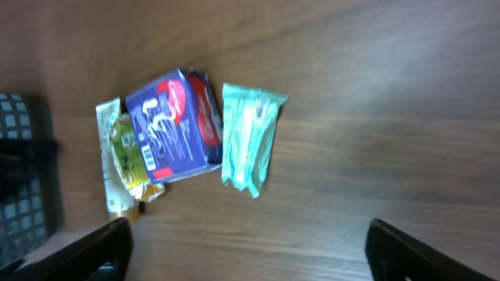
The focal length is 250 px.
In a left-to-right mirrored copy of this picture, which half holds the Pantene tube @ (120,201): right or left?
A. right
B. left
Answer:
A
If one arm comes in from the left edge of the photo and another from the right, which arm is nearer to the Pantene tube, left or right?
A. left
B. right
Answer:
A
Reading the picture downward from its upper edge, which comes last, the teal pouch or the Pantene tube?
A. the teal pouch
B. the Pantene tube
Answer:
B
